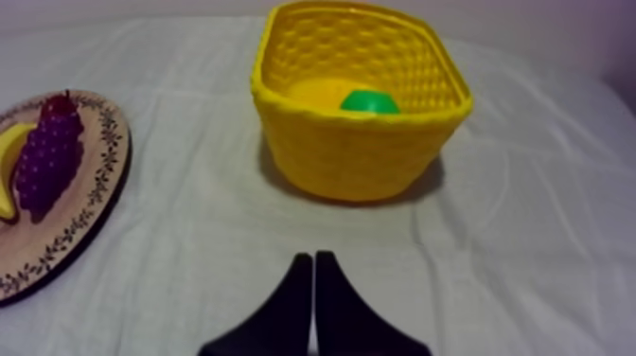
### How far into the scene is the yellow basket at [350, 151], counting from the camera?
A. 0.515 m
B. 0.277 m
B

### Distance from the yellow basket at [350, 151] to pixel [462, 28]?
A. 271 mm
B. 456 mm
B

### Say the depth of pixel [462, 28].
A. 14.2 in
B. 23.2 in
B

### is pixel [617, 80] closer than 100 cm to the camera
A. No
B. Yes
B

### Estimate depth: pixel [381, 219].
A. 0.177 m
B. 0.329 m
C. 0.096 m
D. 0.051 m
B

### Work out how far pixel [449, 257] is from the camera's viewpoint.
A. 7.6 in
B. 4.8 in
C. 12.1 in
C

